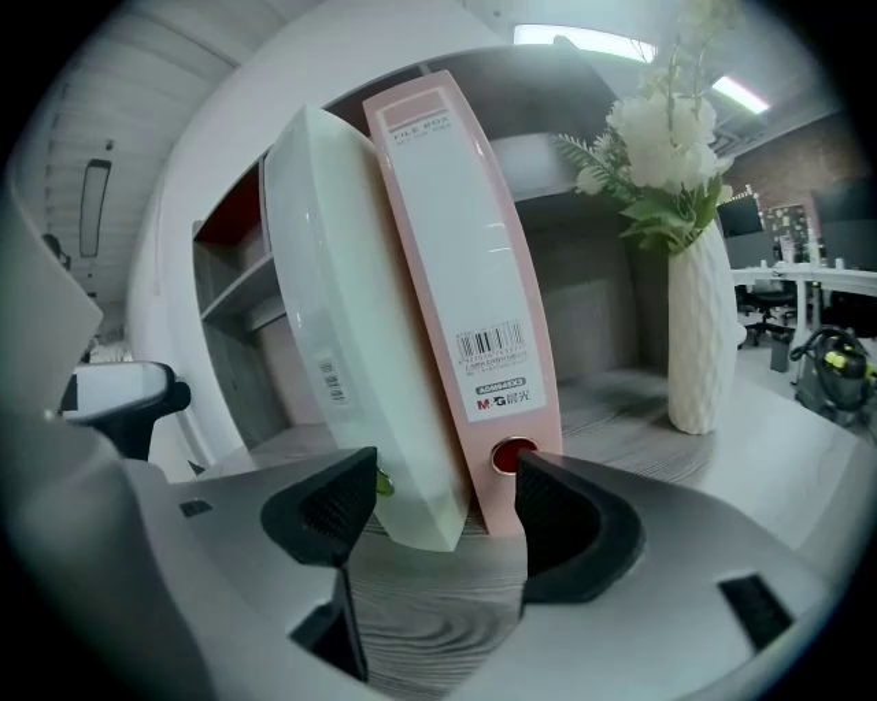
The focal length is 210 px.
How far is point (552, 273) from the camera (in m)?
0.303
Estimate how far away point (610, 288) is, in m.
0.288
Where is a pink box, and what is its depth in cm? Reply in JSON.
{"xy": [466, 301], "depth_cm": 9.5}
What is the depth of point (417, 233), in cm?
9.2
